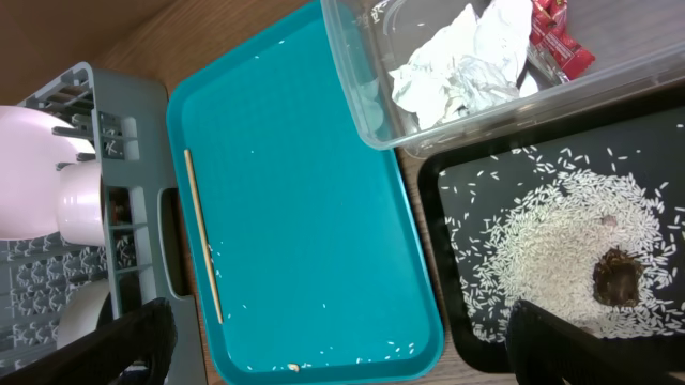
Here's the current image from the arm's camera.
Question: What is the true 3D distance from point (171, 278) to point (452, 363)? Give it in m.
Answer: 0.358 metres

Question: What is the true 3D distance from point (112, 209) to point (64, 322)? Give it in m.
Answer: 0.133 metres

Question: What is the true 3D distance from point (123, 310) to point (515, 71)? Give it in m.
Answer: 0.470 metres

Question: distance camera point (64, 322)
Give it in m.
Answer: 0.382 metres

Question: Depth ordering question: point (123, 310) in front of point (412, 343) relative to the camera?
Answer: Nope

Question: what depth is point (112, 209) at
Give it in m.
Answer: 0.416 metres

Question: Point (171, 278) is how far from the camera? Give it in m.
Answer: 0.459 metres

